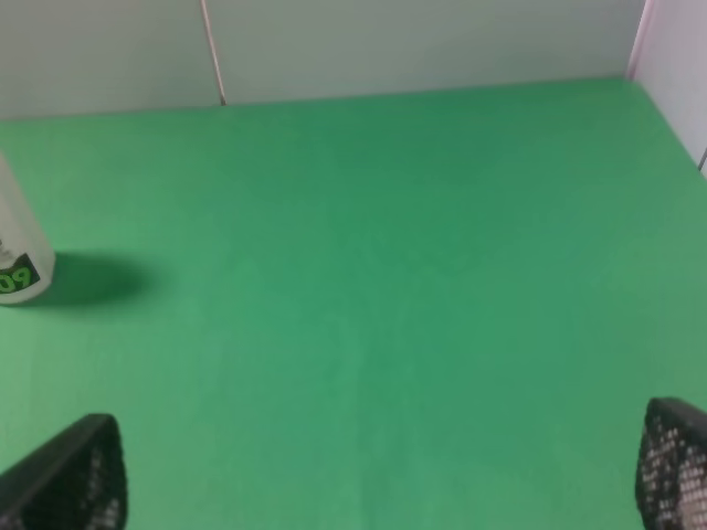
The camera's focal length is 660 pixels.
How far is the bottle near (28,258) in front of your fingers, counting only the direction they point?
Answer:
About 33 cm
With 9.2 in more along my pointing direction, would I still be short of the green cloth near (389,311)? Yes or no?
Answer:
Yes
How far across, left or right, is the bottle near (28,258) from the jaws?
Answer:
Left by 23 cm
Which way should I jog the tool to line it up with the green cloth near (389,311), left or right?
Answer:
Right
